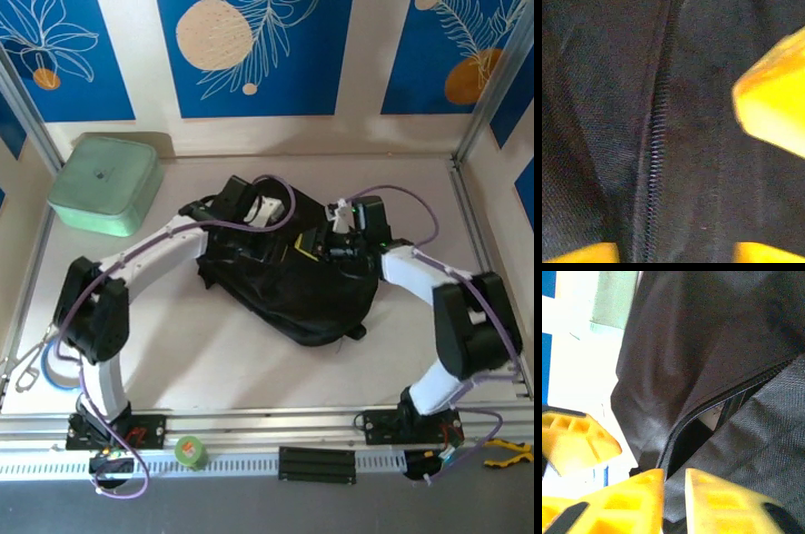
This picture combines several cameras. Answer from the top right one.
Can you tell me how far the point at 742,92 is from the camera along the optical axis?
0.343 ft

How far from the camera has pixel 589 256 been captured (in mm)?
82

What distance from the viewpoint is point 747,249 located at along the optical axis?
8.5 centimetres

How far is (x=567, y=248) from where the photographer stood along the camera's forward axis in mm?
117

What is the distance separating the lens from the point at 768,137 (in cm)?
10.2
